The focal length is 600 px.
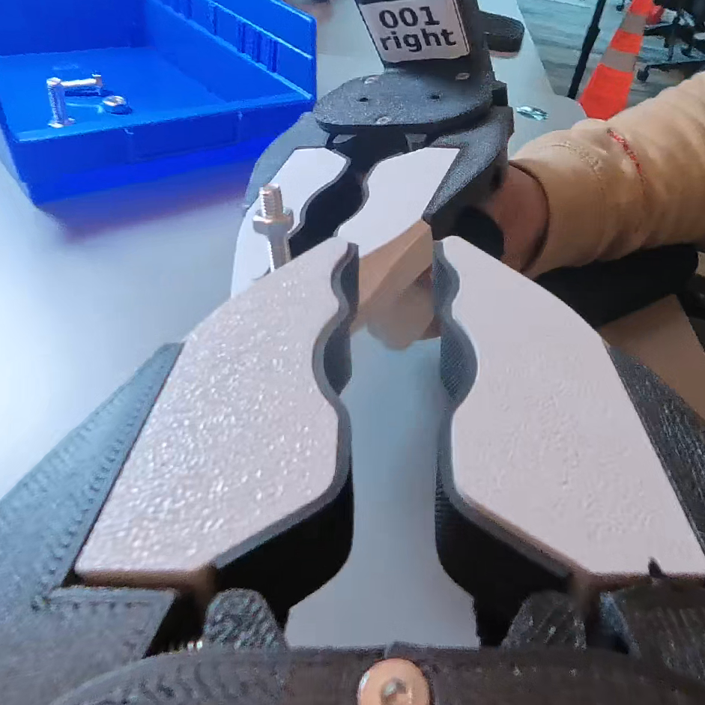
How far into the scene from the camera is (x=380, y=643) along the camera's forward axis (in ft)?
0.716

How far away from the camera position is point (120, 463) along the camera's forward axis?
8.0 centimetres

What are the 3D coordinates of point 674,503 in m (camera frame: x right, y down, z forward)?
(0.038, 0.017, 0.070)

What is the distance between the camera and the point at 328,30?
33.71 inches

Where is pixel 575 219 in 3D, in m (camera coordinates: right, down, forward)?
(0.126, -0.076, 0.322)

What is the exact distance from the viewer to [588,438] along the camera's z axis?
7.9 cm

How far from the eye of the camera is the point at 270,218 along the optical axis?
0.542ft

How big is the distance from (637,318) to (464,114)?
0.221m

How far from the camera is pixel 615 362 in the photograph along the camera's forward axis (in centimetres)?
9.0

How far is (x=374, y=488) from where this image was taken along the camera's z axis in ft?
0.857

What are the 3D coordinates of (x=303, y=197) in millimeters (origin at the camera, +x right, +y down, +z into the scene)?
(-15, -53, 199)

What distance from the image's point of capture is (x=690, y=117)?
1.163ft

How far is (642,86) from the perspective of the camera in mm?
3112
